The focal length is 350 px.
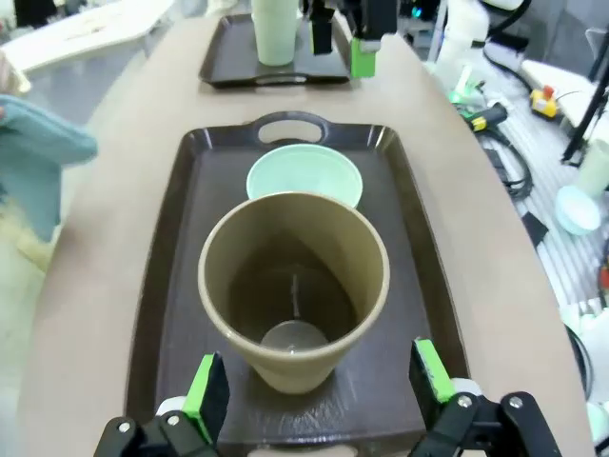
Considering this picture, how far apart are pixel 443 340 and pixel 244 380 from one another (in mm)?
181

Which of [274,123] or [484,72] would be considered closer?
[274,123]

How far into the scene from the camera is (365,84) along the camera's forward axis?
57.0cm

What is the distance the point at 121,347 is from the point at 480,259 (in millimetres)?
388

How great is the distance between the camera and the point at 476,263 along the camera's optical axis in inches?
13.88

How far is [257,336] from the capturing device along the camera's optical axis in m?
0.274

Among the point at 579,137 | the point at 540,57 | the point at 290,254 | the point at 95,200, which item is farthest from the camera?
the point at 540,57

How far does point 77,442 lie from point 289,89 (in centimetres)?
57.3

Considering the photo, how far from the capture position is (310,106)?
0.519 m

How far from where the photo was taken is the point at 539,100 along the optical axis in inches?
31.60

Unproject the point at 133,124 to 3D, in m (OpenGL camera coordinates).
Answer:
(-0.274, 0.178, -0.491)

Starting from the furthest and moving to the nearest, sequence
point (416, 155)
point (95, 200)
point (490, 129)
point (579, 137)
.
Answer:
point (490, 129), point (579, 137), point (416, 155), point (95, 200)

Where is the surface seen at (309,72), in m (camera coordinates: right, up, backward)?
(0.011, 0.292, -0.579)

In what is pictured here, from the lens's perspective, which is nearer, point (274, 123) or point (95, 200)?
point (95, 200)

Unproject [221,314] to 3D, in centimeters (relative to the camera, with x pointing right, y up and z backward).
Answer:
(-4.0, -3.9, -16.2)

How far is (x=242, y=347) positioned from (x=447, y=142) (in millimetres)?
460

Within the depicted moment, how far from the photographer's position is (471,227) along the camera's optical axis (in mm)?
383

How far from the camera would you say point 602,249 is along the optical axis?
54.1cm

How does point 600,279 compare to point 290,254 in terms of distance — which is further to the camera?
point 600,279

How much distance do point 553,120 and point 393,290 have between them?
930 mm

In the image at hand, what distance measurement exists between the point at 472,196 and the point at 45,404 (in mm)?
549

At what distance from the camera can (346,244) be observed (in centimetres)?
19.3

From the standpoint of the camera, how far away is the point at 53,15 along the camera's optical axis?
10.101 feet
